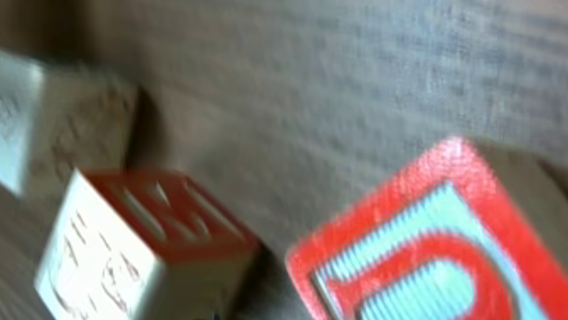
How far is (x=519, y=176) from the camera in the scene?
0.070 meters

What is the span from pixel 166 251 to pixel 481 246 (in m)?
0.054

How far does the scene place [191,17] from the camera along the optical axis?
130 mm

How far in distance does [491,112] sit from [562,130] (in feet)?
0.034

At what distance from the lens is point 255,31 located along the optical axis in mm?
119

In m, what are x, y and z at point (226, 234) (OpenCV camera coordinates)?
(-0.012, 0.015, 0.111)

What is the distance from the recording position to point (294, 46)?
11.3 centimetres

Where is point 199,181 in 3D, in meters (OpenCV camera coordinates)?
(-0.020, 0.005, 0.127)

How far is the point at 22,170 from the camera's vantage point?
119 mm

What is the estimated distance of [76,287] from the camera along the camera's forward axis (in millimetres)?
102

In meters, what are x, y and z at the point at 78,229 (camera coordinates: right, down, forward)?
(-0.040, 0.014, 0.103)

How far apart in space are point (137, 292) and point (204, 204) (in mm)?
29

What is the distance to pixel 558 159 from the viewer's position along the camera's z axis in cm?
8.5

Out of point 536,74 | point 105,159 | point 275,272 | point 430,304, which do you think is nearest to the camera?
point 430,304

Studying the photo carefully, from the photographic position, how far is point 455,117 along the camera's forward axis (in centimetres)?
9.4

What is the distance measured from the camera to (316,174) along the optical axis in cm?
10.9

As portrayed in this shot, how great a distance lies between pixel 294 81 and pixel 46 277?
0.214ft

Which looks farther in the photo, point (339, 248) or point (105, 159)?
point (105, 159)

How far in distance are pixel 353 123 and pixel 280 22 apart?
0.091ft

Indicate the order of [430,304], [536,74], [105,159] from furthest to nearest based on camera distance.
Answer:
[105,159]
[536,74]
[430,304]

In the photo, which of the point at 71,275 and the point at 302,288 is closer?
the point at 302,288

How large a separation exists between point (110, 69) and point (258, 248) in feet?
0.229

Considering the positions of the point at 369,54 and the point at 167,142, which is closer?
the point at 369,54
